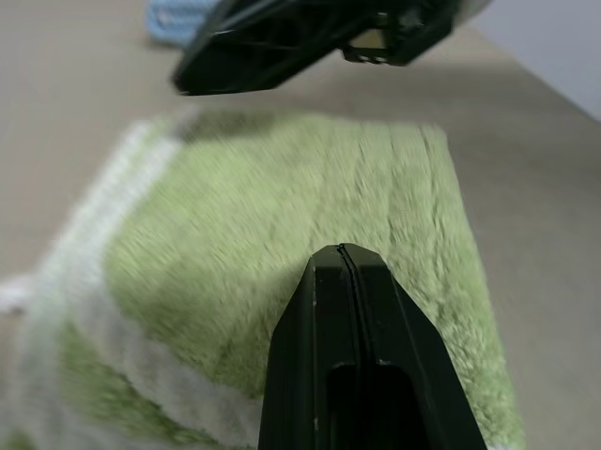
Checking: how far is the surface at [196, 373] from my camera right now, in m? 0.080 meters
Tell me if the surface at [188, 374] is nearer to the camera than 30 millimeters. no
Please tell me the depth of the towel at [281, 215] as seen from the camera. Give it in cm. 11.4 centimeters
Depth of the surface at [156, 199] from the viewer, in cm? 11.9 centimeters
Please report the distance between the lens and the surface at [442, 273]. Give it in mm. 100 millimeters
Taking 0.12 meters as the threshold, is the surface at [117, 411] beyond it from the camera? no
